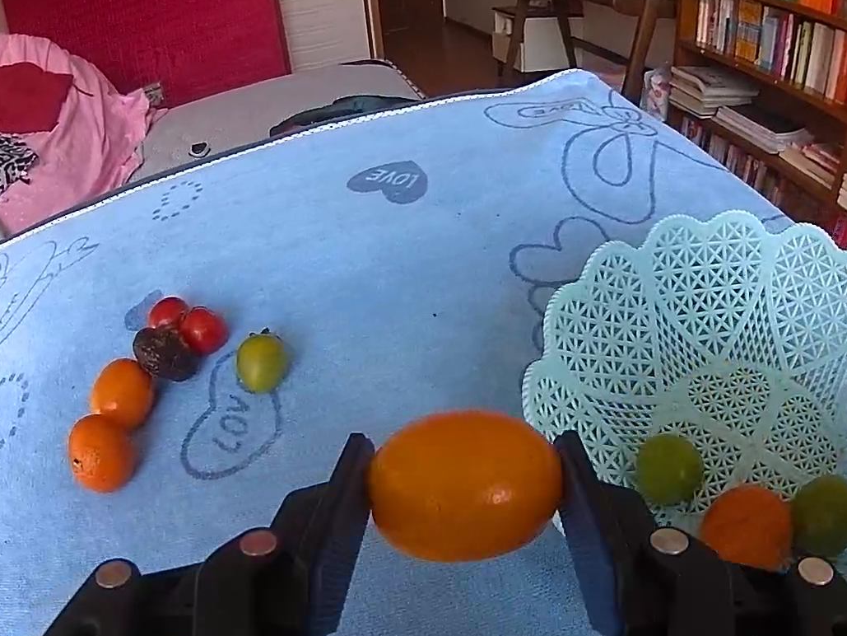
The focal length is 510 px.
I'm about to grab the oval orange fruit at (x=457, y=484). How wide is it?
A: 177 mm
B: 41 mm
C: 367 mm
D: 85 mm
B: 41 mm
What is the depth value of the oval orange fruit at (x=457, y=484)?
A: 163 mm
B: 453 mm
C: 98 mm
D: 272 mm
C: 98 mm
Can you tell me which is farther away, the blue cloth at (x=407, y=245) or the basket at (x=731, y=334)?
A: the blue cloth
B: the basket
A: the blue cloth
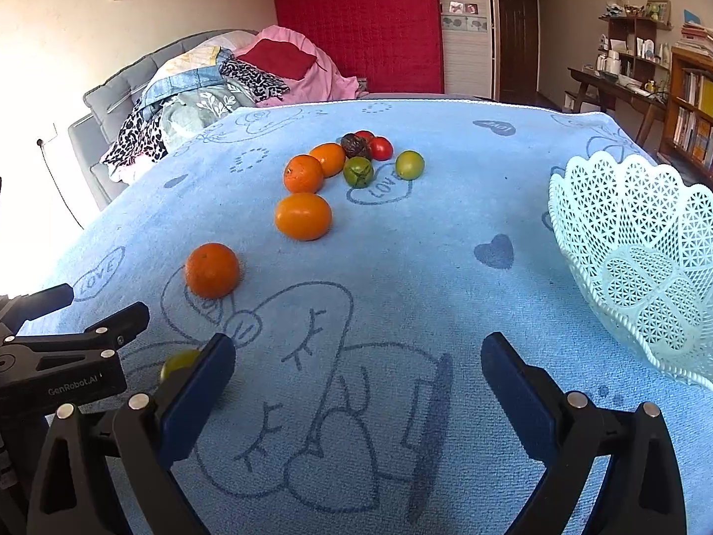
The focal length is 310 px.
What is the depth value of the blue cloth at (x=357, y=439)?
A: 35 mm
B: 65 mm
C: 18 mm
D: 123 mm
D: 123 mm
